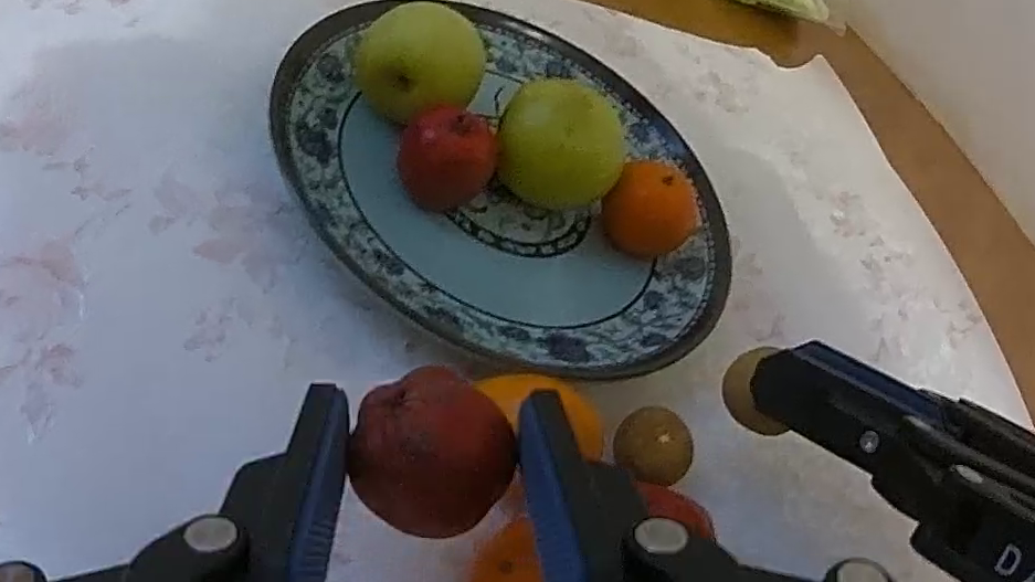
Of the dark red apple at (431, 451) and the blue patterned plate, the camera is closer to the dark red apple.
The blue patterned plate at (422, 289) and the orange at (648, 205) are 0.086m apart.
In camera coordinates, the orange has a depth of 0.225m.
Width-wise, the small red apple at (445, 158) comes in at 0.031m.
